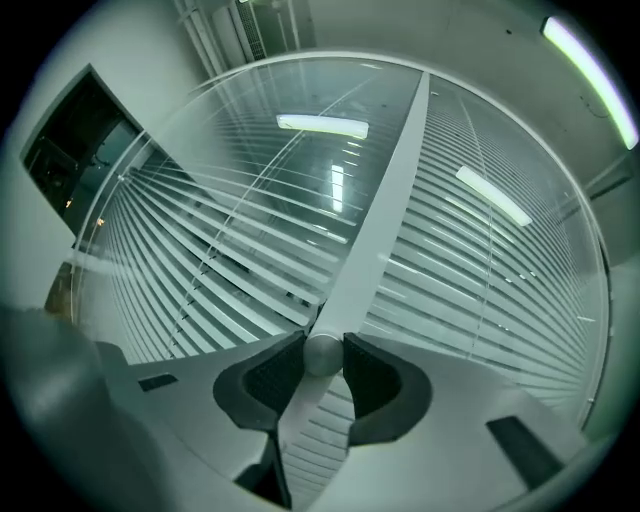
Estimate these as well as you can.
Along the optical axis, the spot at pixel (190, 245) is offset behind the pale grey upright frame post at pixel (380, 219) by 0.06 m.
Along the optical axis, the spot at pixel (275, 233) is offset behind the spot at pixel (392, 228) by 0.05 m.
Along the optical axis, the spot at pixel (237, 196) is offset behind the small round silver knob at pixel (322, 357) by 0.09 m.
